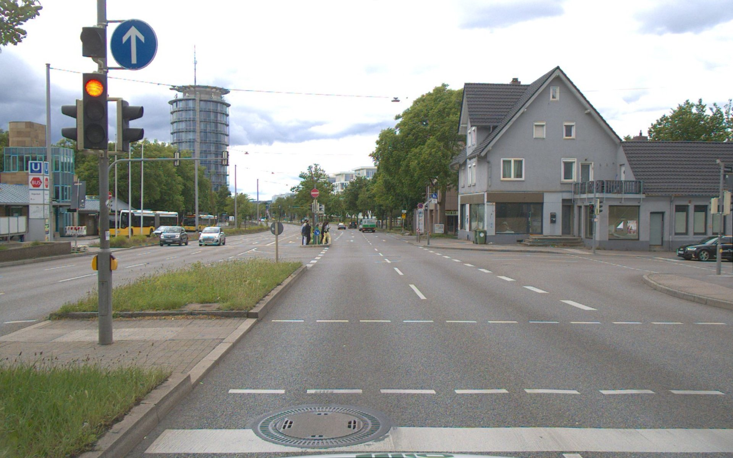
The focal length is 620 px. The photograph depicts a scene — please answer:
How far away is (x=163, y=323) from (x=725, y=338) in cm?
817

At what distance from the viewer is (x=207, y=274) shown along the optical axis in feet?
44.5

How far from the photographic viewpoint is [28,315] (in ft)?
35.0

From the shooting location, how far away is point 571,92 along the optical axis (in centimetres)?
4392

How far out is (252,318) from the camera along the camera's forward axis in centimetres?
966

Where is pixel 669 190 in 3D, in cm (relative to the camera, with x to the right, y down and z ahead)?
(1932, -217, 4006)

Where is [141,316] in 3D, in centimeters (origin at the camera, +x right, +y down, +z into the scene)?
(-360, 136, 963)

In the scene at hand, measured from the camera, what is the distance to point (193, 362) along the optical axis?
21.8ft

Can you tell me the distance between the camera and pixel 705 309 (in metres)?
12.0

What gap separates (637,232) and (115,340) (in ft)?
127

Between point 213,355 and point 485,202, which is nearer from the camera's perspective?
point 213,355

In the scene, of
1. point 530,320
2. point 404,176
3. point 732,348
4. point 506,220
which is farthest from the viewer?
point 404,176

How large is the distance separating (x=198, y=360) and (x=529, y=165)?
1567 inches

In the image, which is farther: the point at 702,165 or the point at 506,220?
the point at 506,220

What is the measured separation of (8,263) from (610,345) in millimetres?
26302

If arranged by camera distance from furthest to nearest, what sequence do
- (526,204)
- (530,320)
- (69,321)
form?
(526,204) → (530,320) → (69,321)

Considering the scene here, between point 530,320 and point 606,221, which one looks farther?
point 606,221

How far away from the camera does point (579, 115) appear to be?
44.0 metres

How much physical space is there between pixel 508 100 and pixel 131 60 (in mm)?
43375

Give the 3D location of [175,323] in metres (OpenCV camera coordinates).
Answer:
(-2.95, 1.41, 9.26)

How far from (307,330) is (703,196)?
3846cm

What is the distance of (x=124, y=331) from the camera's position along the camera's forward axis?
8606mm

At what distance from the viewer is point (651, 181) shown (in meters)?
40.8
